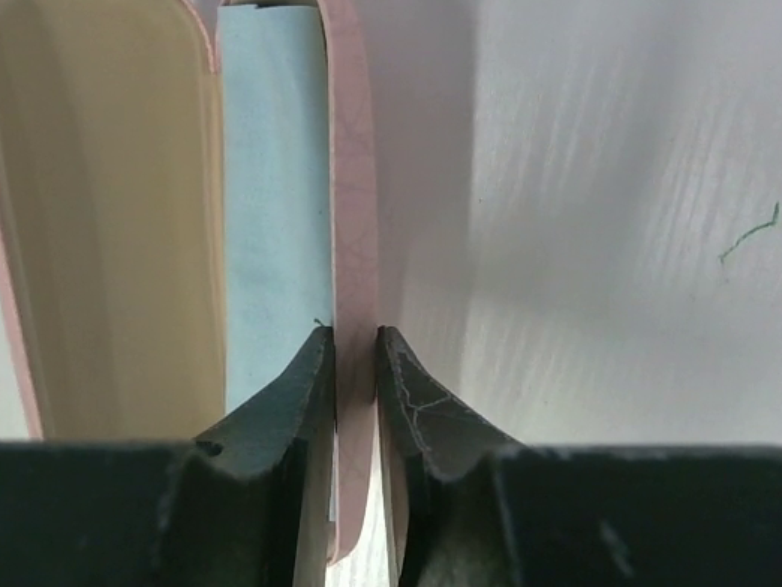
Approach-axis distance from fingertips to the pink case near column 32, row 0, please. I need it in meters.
0.047
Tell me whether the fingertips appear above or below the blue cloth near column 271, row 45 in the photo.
below
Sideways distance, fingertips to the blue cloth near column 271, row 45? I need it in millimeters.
left by 19
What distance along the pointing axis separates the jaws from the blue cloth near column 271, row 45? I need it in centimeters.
4.2
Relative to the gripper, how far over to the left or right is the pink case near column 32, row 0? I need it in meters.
left by 0.072
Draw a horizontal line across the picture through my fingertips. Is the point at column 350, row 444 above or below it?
below
